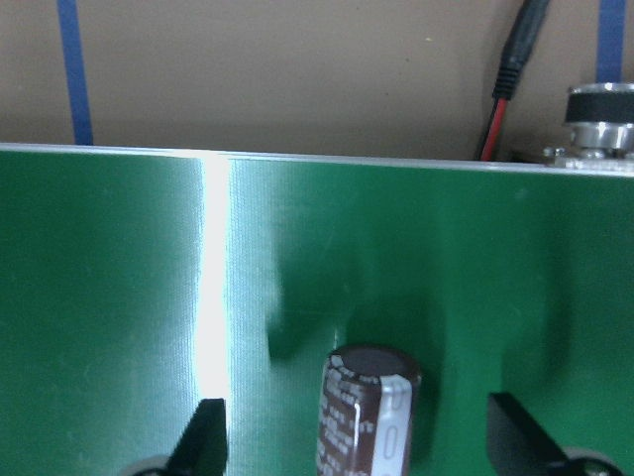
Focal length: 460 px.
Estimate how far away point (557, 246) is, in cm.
13.8
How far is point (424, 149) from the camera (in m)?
0.205
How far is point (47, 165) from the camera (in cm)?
15.9
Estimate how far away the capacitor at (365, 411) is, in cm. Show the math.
Physical span ≈ 2.8 cm
Edge pixels: (320, 408), (412, 416)
Apparent span = √((412 - 320)² + (416 - 408)²) = 92 px
Depth = focal length × physical span / apparent span = 460 × 2.8 / 92 = 14.0 cm
